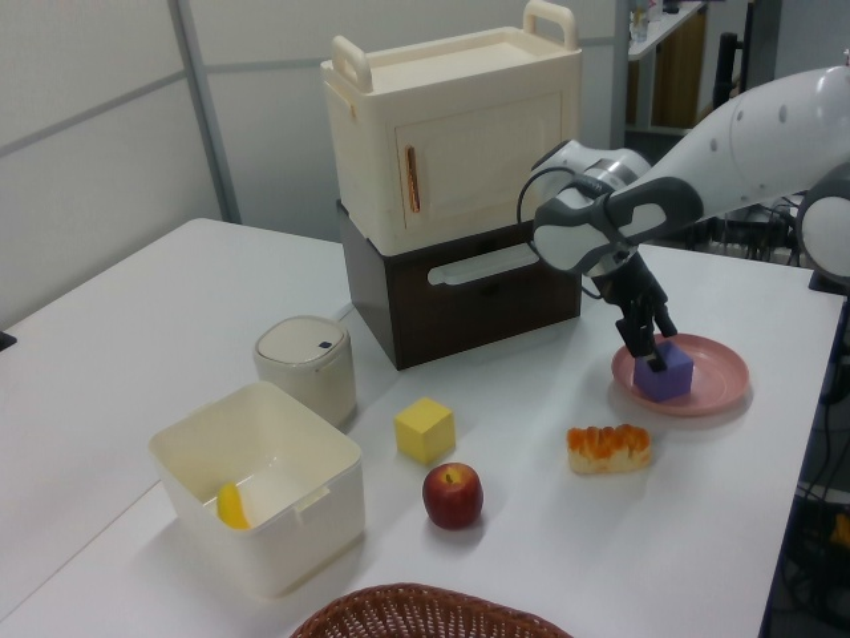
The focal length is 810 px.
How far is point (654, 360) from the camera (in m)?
1.142
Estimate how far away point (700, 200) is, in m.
0.820
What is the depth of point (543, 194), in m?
1.088
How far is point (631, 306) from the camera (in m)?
1.131
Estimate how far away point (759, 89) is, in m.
0.767
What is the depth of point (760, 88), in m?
0.768
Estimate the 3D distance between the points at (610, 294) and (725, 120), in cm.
38.6
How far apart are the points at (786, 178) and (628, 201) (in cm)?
16.7
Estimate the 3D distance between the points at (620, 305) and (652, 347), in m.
0.074
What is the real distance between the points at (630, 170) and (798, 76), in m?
0.278
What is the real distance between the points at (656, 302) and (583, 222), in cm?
30.3
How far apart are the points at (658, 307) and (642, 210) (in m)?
0.364
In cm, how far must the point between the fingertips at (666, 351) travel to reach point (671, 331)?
4.4
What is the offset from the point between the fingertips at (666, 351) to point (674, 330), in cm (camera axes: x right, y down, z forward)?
2.0, -3.1, 2.6
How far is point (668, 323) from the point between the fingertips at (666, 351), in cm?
4.8
